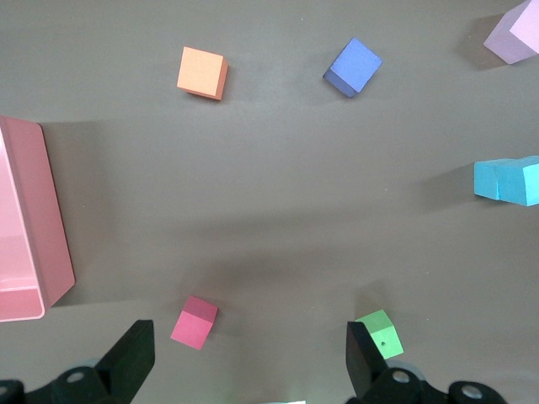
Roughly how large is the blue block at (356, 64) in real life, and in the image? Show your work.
Real size ≈ 7.4 cm
Endpoints: (337, 88), (368, 49)
Size in the image = sqrt((368 - 337)^2 + (88 - 49)^2) = 50 px
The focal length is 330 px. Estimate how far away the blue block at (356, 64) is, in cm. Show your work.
Depth = focal length * real size / size in the image = 330 * 7.4 / 50 = 48.8 cm
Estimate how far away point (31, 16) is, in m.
0.52
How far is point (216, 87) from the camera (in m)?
0.49
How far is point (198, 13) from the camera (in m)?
0.53
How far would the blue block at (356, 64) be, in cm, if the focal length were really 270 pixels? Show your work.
Depth = focal length * real size / size in the image = 270 * 7.4 / 50 = 40.0 cm
